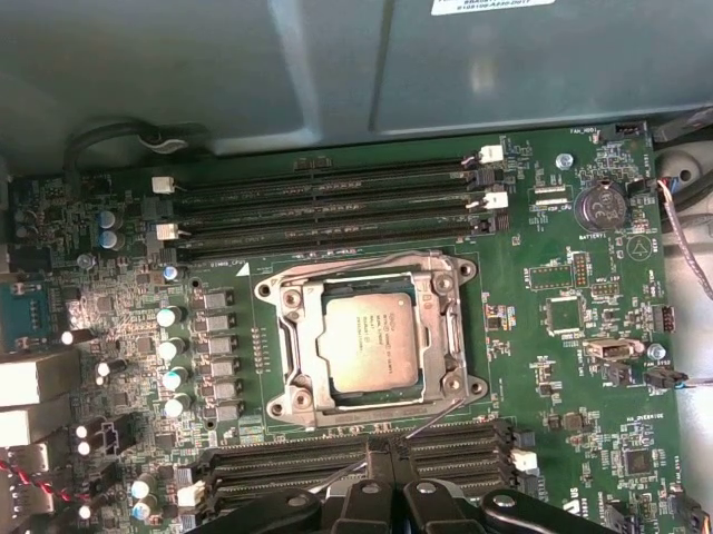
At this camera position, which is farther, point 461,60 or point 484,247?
point 484,247

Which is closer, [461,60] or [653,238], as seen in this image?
[461,60]

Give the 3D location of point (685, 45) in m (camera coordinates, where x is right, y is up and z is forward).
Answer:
(0.105, 0.073, 0.139)

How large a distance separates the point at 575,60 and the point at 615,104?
63 millimetres

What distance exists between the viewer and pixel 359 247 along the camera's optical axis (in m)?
0.205

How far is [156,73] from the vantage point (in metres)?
0.132

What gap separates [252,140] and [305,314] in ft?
0.270

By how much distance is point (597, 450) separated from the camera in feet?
0.685

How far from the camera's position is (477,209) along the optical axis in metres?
0.199

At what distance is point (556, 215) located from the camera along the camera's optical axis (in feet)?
0.683

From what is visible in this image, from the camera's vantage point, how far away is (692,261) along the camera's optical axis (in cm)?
18.8

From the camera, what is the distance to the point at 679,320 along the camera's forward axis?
223 mm

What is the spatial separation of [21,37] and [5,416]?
0.485ft

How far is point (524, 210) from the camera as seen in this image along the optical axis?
20.8 centimetres

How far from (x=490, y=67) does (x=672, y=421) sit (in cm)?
18.8

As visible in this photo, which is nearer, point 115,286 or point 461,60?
point 461,60

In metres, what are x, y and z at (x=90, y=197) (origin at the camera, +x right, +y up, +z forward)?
(-0.125, 0.035, 0.204)
